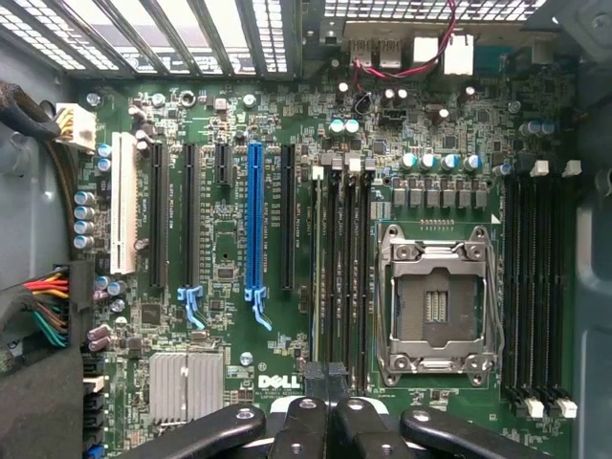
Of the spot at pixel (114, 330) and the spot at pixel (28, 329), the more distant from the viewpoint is the spot at pixel (114, 330).
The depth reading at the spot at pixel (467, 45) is twenty-one centimetres.
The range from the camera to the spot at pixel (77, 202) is twenty-three centimetres.
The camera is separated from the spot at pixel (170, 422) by twenty-three centimetres.
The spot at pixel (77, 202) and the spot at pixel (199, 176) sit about eight centimetres from each other.
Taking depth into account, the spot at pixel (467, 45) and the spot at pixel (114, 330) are twenty-eight centimetres apart.
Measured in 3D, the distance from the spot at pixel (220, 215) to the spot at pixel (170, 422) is thirteen centimetres.
